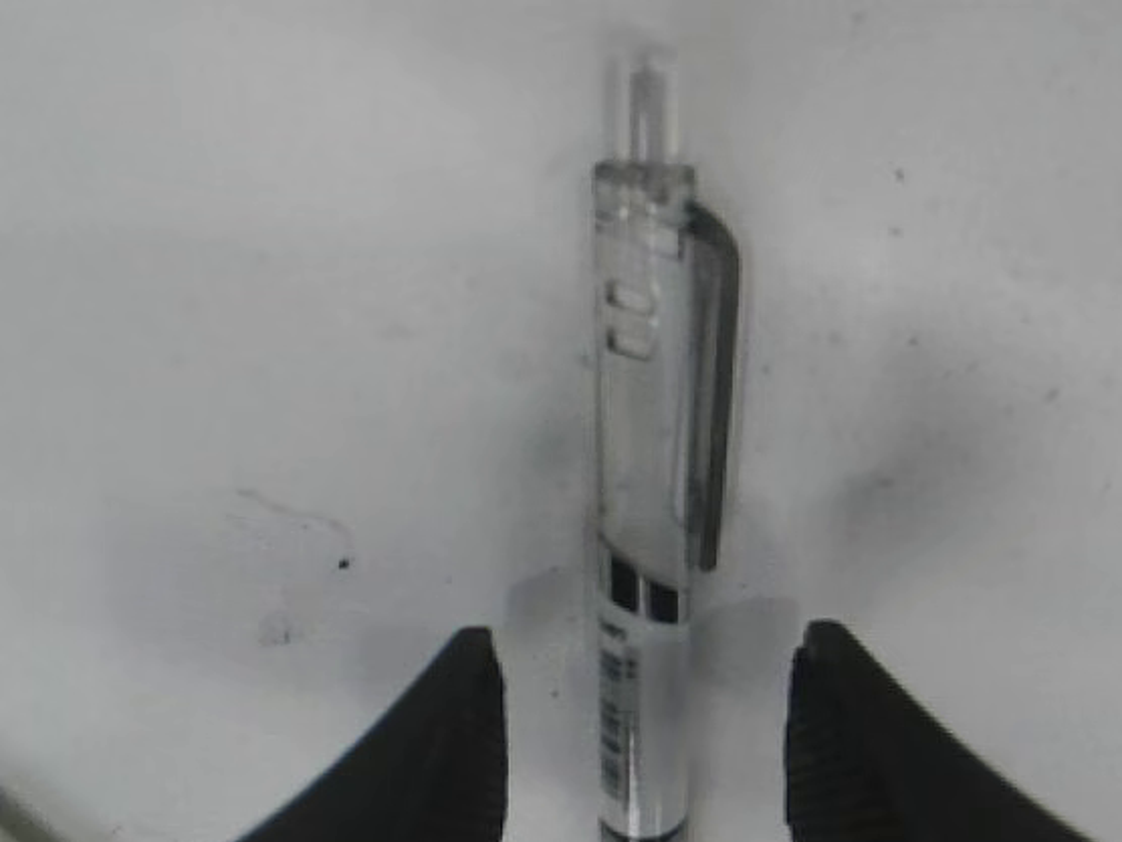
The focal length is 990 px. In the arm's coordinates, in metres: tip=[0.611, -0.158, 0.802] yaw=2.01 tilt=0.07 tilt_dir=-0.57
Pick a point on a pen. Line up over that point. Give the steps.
Pen: at (650, 505)
Spot straight below the gripper: (640, 653)
Error right in the image ~ 0.001 m
Error up in the image ~ 0.021 m
Image right, in the arm's axes = (cos(yaw), sin(yaw)) = (cos(2.01), sin(2.01)) = (-0.425, 0.905)
Image up, in the arm's axes = (-sin(yaw), cos(yaw)) = (-0.905, -0.425)
Move = error right * image right + error up * image up = 0.001 * (-0.425, 0.905) + 0.021 * (-0.905, -0.425) = (-0.019, -0.008) m
Goal = tip + move = (0.611, -0.158) + (-0.019, -0.008) = (0.592, -0.166) m
Length of the move = sqrt((-0.019)**2 + (-0.008)**2) = 0.021 m
Lined up to begin with (within 0.02 m)? 0.021 >= 0.02, so no
